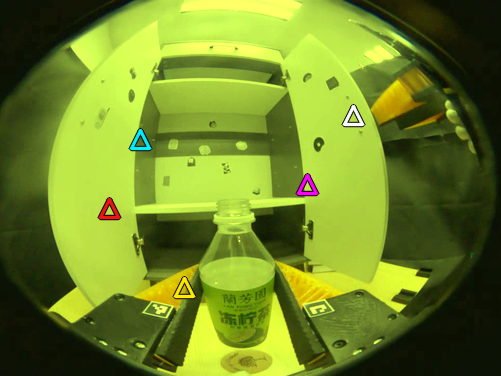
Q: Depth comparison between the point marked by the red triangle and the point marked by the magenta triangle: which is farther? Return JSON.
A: {"estimate": "point marked by the magenta triangle"}
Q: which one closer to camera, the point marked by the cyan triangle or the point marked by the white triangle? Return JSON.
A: {"estimate": "point marked by the white triangle"}
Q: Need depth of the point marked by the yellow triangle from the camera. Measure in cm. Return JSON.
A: {"estimate_cm": 9.6}
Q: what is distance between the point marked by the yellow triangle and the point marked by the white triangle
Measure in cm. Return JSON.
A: {"estimate_cm": 39.1}
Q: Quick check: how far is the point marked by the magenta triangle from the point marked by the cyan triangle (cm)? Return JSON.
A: {"estimate_cm": 49.8}
